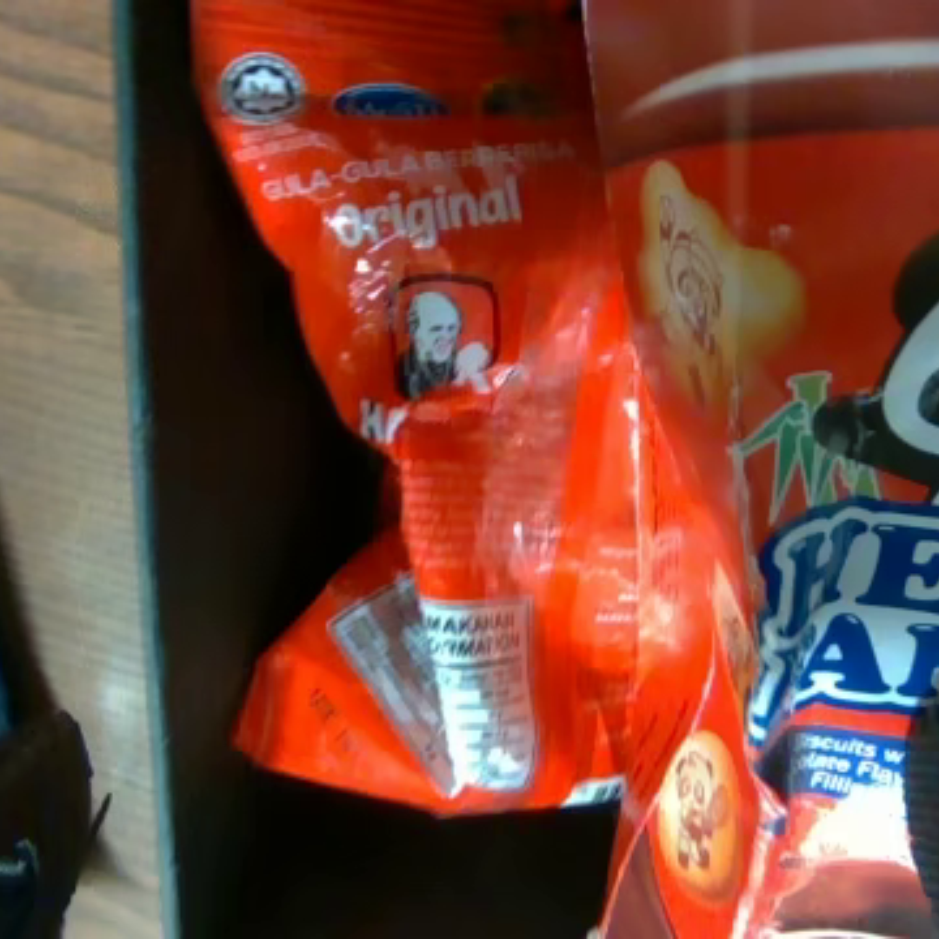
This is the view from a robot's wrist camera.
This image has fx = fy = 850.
Is the gripper going to be short of the orange-red snack packet seen at (439,470) even after moving 60mm in the direction it points?
A: Yes
B: No
B
How far do the fingertips need to slide left or right to match up with the orange-red snack packet seen at (439,470)?
6mm left
Gripper vs the orange-red snack packet seen at (439,470) in the camera picture: move up or move down to point straight at it?
A: up
B: down
A
